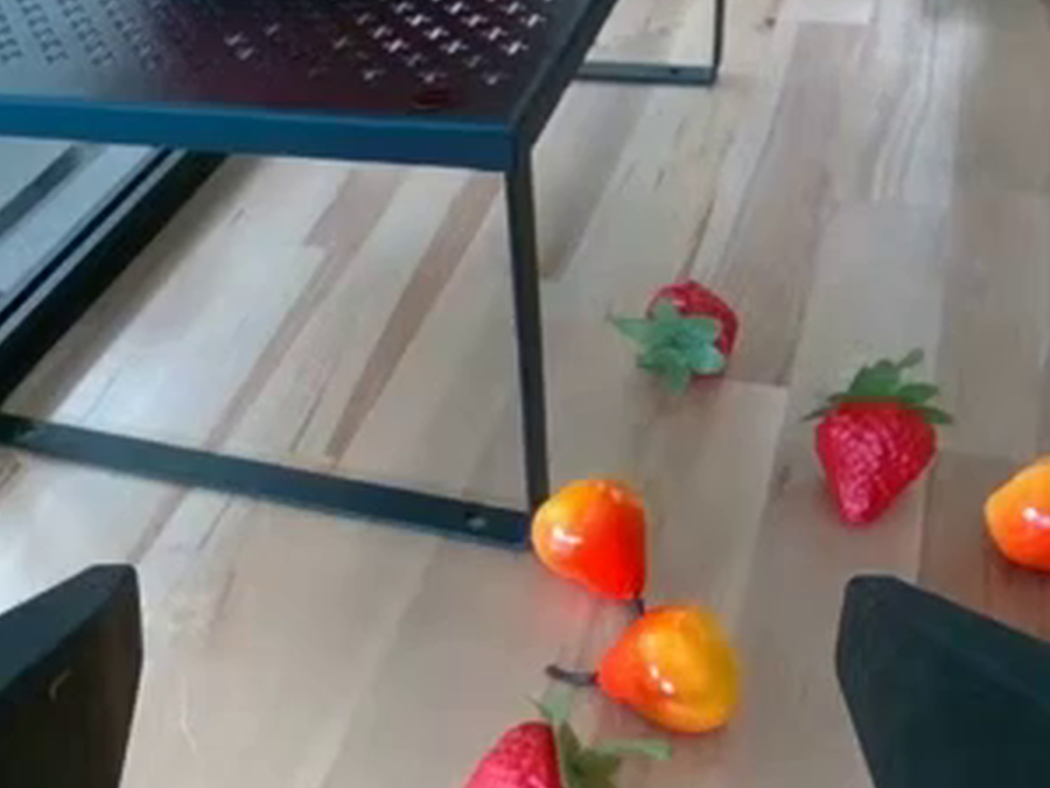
Sorting the image centre and the strawberry seen at column 876, row 418 by x descending, which comes first, the object or the centre?
A) the object
B) the centre
=> A
Could the gripper sweep through the whole right half of the photo and hit the strawberry seen at column 876, row 418?
A) no
B) yes
=> B
